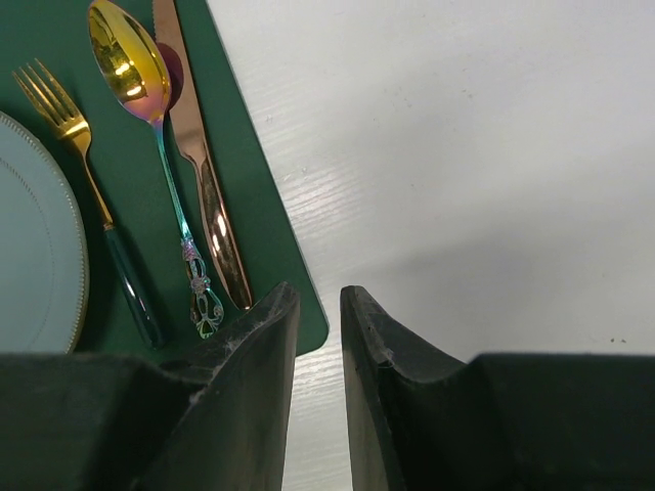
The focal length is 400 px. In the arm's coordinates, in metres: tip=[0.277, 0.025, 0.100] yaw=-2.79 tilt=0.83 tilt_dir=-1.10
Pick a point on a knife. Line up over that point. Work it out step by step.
Knife: at (185, 113)
Where the gripper would land: (340, 265)
Error right in the image ≈ -0.095 m
Error up in the image ≈ 0.093 m
Image right, in the arm's axes = (cos(yaw), sin(yaw)) = (cos(-2.79), sin(-2.79)) = (-0.939, -0.344)
Image up, in the arm's axes = (-sin(yaw), cos(yaw)) = (0.344, -0.939)
Move = error right * image right + error up * image up = -0.095 * (-0.939, -0.344) + 0.093 * (0.344, -0.939) = (0.121, -0.055) m
Target = tip + move = (0.277, 0.025) + (0.121, -0.055) = (0.398, -0.030) m
Distance to move = sqrt(0.121^2 + (-0.055)^2) = 0.133 m
Lined up before the move (within 0.02 m)? 0.133 >= 0.02, so no
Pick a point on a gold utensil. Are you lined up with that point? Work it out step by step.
Gold utensil: at (48, 97)
Where the gripper would land: (340, 265)
Error right in the image ≈ -0.189 m
Error up in the image ≈ 0.107 m
Image right, in the arm's axes = (cos(yaw), sin(yaw)) = (cos(-2.79), sin(-2.79)) = (-0.939, -0.344)
Image up, in the arm's axes = (-sin(yaw), cos(yaw)) = (0.344, -0.939)
Move = error right * image right + error up * image up = -0.189 * (-0.939, -0.344) + 0.107 * (0.344, -0.939) = (0.214, -0.035) m
Target = tip + move = (0.277, 0.025) + (0.214, -0.035) = (0.491, -0.010) m
Distance to move = sqrt(0.214^2 + (-0.035)^2) = 0.217 m
Lined up (within 0.02 m)? 0.217 >= 0.02, so no
